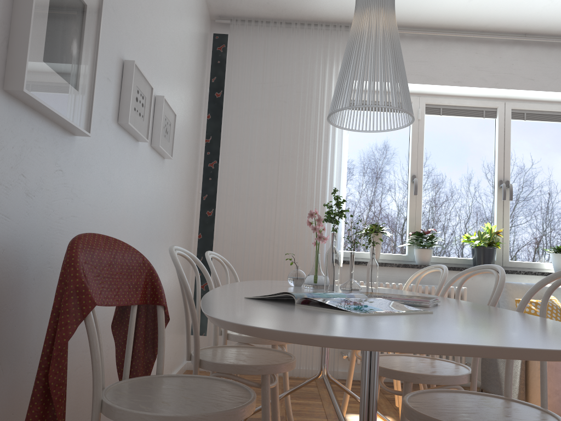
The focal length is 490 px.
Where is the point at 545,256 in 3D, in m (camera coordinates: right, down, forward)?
(2.29, 0.33, 4.20)

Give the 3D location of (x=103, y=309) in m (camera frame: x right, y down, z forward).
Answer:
(-0.72, 0.37, 1.98)

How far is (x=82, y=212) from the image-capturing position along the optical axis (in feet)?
5.63

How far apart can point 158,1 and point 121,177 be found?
1022 mm

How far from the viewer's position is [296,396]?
3262mm

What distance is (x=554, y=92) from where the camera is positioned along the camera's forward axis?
4096 millimetres

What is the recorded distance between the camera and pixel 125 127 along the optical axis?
2.08 meters

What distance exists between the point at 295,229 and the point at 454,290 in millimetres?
1314

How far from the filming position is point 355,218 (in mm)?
4230

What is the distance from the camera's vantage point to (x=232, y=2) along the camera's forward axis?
3.84 metres

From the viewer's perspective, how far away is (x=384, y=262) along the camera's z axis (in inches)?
164

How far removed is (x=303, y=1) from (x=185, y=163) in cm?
159

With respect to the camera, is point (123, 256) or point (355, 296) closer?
point (355, 296)

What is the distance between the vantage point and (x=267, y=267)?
388 cm

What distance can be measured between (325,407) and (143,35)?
236 cm

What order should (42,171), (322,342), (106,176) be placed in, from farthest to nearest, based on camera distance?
(106,176)
(42,171)
(322,342)

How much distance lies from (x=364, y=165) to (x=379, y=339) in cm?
371

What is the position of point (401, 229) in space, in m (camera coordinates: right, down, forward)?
(1.05, 0.10, 4.22)

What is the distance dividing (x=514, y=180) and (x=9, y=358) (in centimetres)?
413

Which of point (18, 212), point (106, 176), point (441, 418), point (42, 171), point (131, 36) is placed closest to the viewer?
point (441, 418)

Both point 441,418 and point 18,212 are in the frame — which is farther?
point 18,212

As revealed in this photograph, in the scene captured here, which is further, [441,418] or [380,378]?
[380,378]

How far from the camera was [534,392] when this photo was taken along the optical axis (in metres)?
2.79
